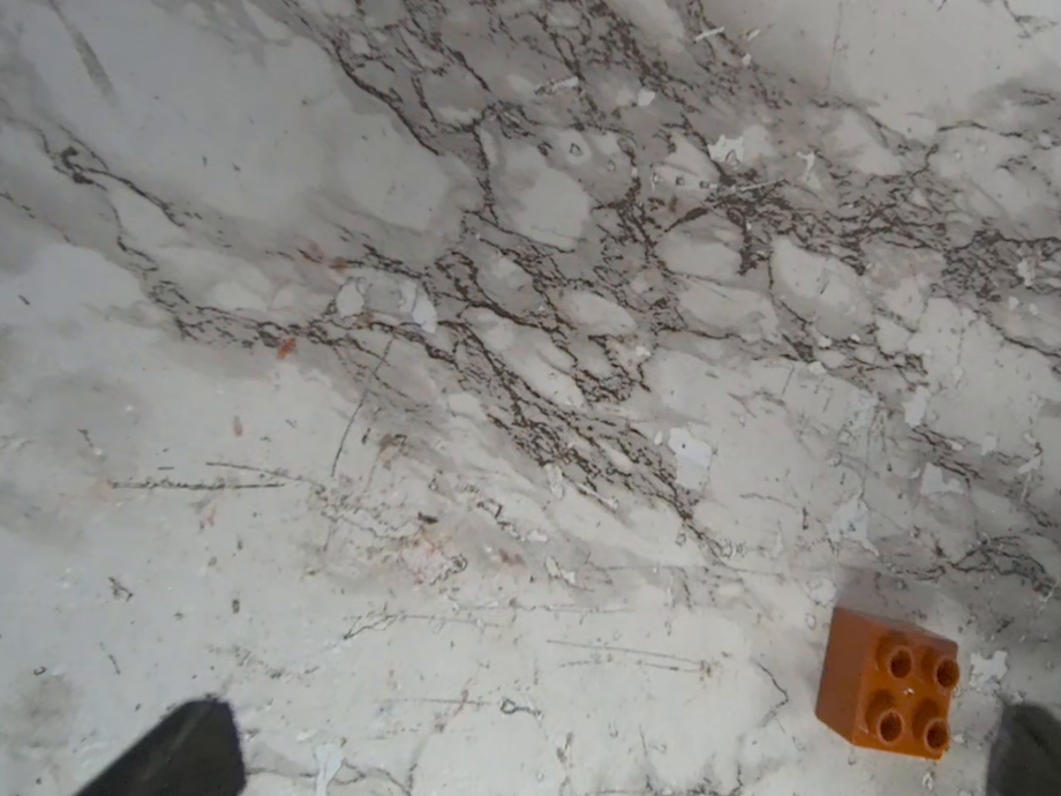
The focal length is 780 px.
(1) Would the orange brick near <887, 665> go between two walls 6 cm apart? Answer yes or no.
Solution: Yes
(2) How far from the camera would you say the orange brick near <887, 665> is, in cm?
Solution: 21.7 cm
